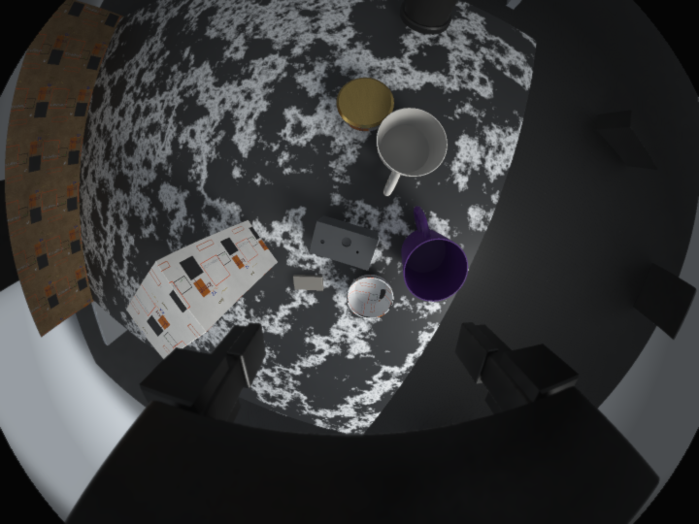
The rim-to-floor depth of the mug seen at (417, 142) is 7.8 cm.
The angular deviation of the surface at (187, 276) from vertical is 0°.
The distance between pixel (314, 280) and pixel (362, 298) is 9.4 cm.
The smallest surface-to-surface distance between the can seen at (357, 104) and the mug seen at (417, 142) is 0.6 cm.
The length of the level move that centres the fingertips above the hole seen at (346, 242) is 4.1 cm.
